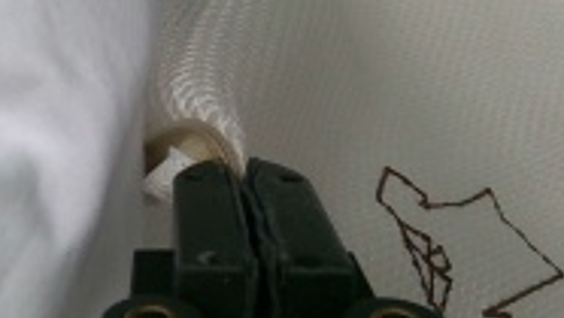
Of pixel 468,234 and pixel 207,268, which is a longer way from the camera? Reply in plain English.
Given pixel 468,234 and pixel 207,268, the farther one from the lens is pixel 468,234.
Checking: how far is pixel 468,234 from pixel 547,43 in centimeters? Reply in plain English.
The 3D distance between pixel 468,234 and pixel 547,43 comes to 9.1 centimeters.
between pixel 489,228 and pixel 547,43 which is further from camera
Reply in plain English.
When pixel 489,228 and pixel 547,43 are compared by camera distance, the farther is pixel 547,43.
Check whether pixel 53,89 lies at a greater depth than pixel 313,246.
yes
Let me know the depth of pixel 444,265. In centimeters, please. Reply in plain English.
Relative to the camera, pixel 444,265 sits at a depth of 23.0 centimeters.
